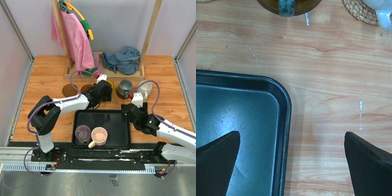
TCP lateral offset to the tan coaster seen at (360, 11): right: 9 cm
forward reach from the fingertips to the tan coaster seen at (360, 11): 19 cm
